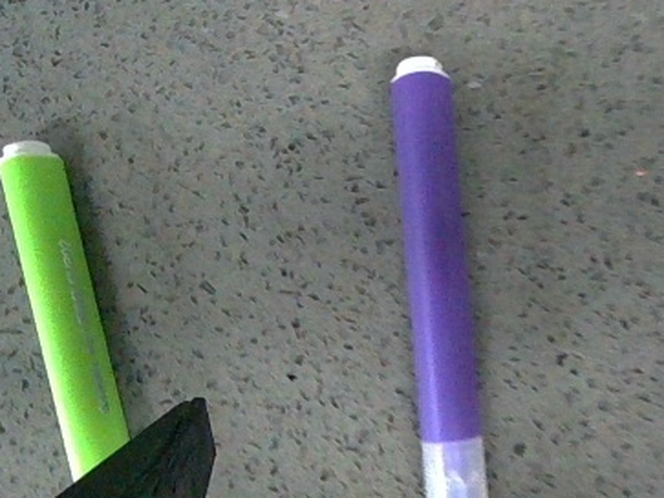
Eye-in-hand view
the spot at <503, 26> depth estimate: 0.196 meters.
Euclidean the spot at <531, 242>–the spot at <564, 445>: 0.053 meters.
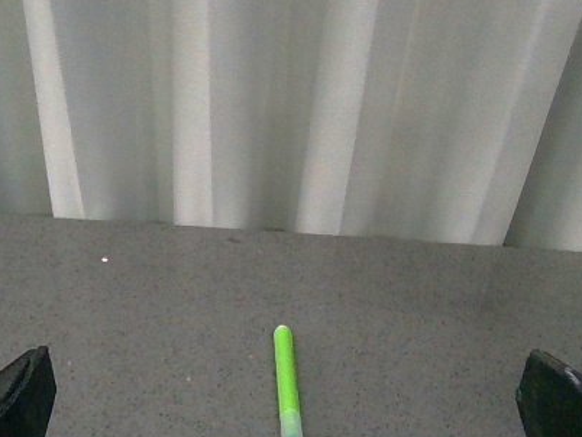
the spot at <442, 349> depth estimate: 0.523 meters.
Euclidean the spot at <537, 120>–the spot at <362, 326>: 0.290 meters.
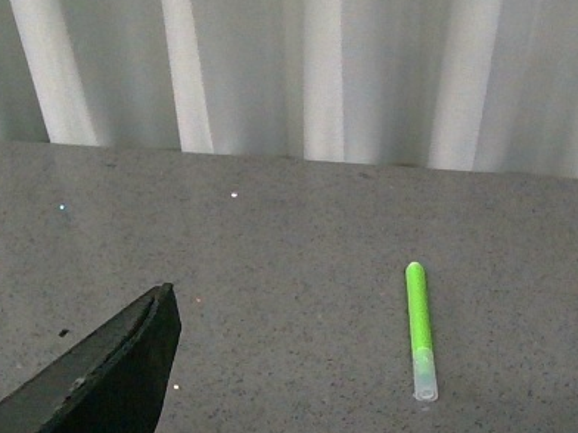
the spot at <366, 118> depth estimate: 0.642 meters.
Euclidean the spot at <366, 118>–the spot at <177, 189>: 0.216 meters.
